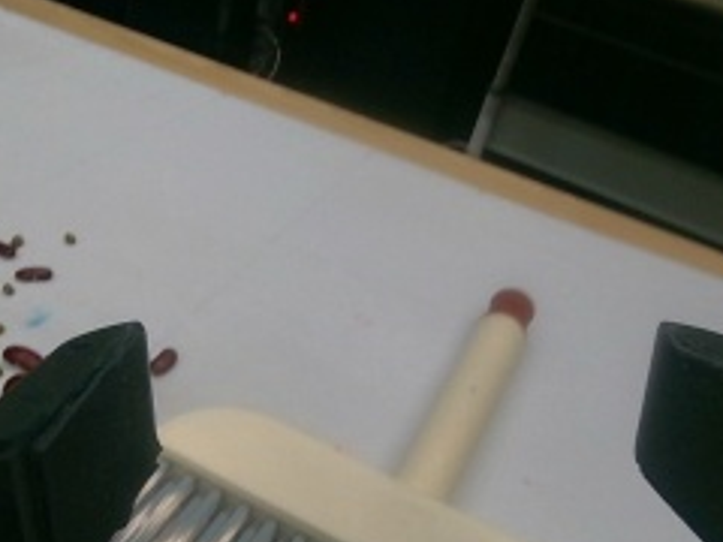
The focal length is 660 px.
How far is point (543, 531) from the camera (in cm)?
23.6
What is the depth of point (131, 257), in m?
0.30
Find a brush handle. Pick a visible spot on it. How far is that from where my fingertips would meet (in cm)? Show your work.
Where the fingertips would meet: at (397, 378), depth ≈ 11.2 cm
Brush handle: at (438, 456), depth ≈ 24.7 cm
Ahead = object depth − fingertip depth = 24.7 − 11.2 = 13.5 cm
Right of the fingertips ≈ 2.6 cm
Down from the fingertips ≈ 3.7 cm
Total distance = √(ahead² + right² + down²) = √(13.5² + 2.6² + 3.7²) = 14.2 cm
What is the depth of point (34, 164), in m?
0.35
